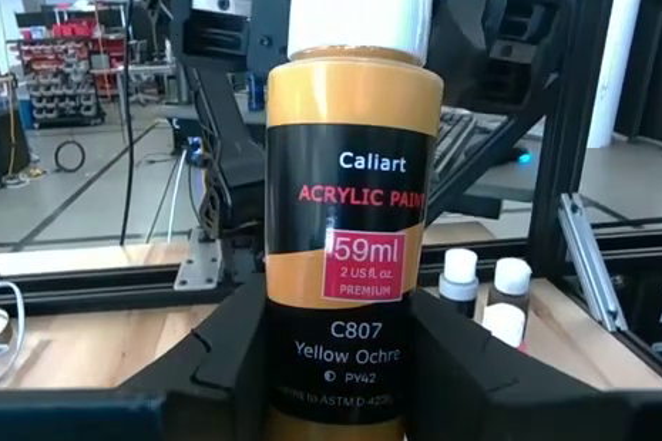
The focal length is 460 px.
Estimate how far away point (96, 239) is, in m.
2.800
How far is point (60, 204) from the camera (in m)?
3.402
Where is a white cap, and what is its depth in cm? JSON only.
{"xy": [360, 4], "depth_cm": 7.6}
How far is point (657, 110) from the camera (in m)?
3.774
